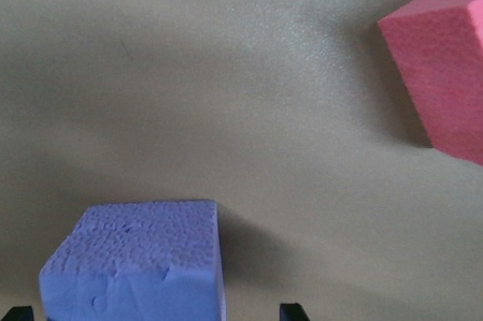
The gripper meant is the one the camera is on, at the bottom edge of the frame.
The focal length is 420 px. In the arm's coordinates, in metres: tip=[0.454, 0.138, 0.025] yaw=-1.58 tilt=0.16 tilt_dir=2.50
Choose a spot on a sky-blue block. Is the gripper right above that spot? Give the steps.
Sky-blue block: pixel (131, 287)
Where the gripper would land: (158, 311)
Gap right in the image ≈ -0.002 m
Gap up in the image ≈ 0.031 m
Image right, in the arm's axes = (cos(yaw), sin(yaw)) = (cos(-1.58), sin(-1.58)) = (-0.009, -1.000)
Image up, in the arm's axes = (-sin(yaw), cos(yaw)) = (1.000, -0.009)
Move = gap right × image right + gap up × image up = -0.002 × (-0.009, -1.000) + 0.031 × (1.000, -0.009) = (0.031, 0.002) m
Goal = tip + move = (0.454, 0.138) + (0.031, 0.002) = (0.485, 0.140) m
Length of the move = √(0.031² + 0.002²) = 0.031 m
Lined up (within 0.02 m)? 0.031 ≥ 0.02, so no
